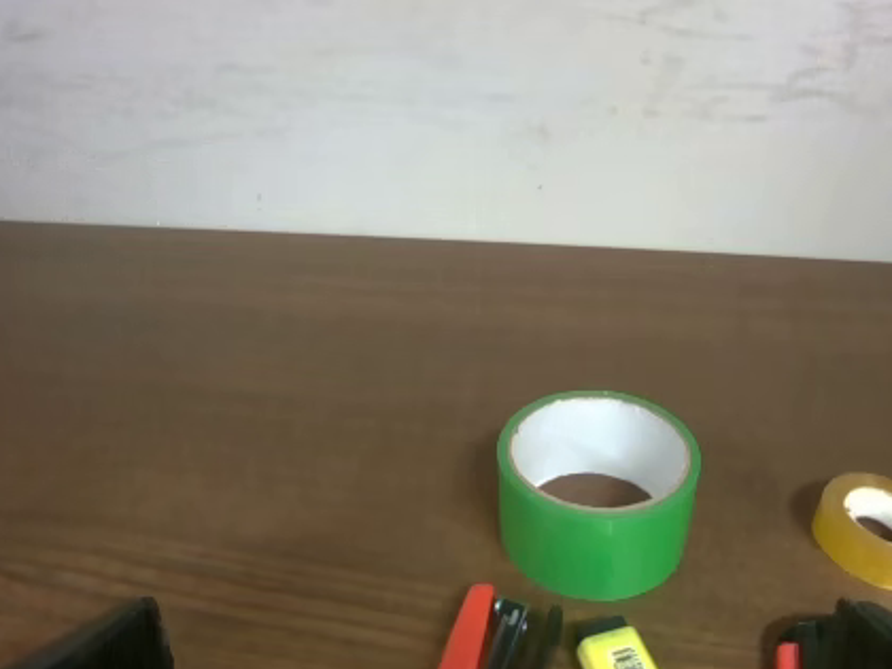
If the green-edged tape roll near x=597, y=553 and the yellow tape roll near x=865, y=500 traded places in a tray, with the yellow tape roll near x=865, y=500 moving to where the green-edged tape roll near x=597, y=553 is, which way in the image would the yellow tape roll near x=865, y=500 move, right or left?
Left.
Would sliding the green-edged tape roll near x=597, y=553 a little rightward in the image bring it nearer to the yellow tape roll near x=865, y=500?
Yes.
